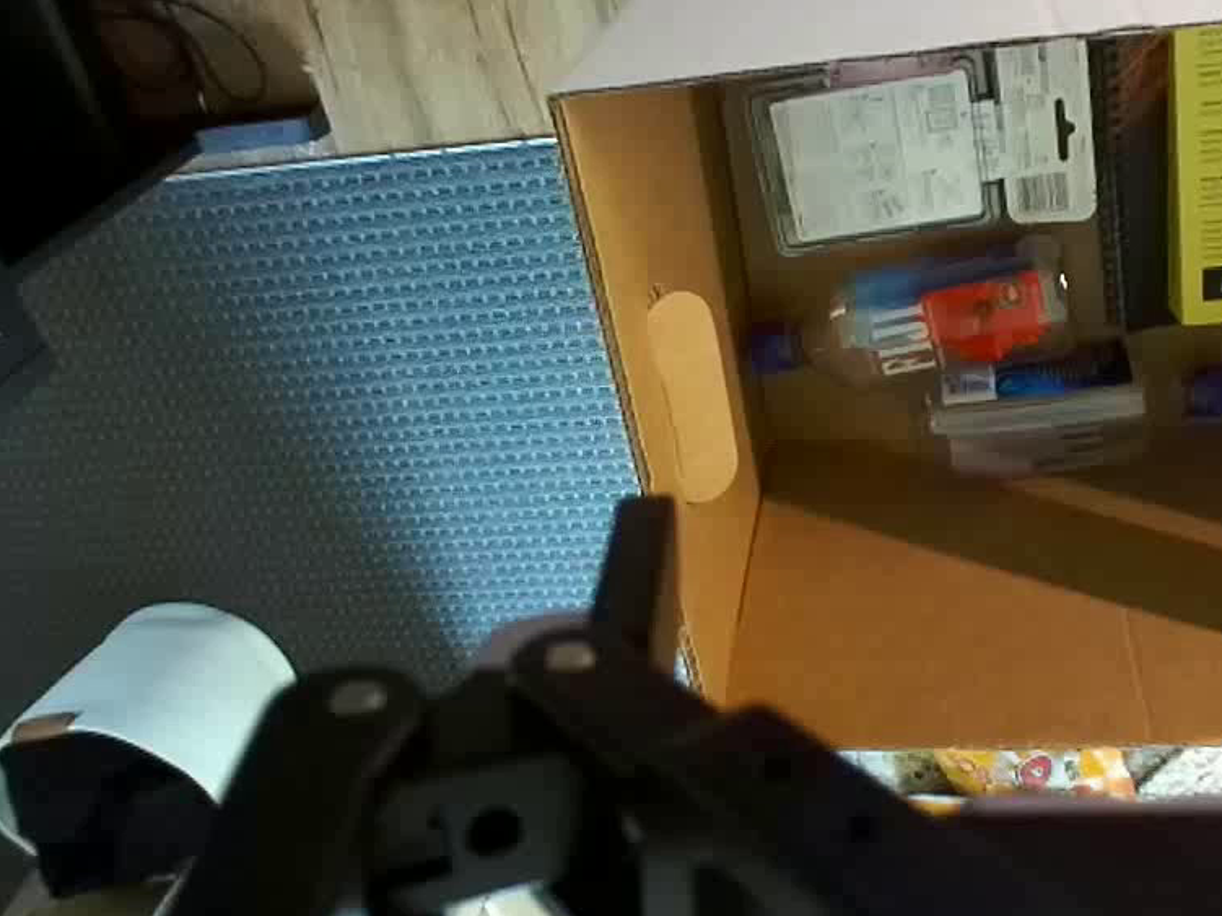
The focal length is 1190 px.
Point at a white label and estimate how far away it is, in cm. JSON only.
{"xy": [876, 143], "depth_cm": 58.4}
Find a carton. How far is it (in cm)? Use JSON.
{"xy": [933, 607], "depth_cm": 58.6}
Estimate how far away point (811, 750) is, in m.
0.094
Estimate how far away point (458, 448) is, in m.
1.834
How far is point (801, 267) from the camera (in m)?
0.634
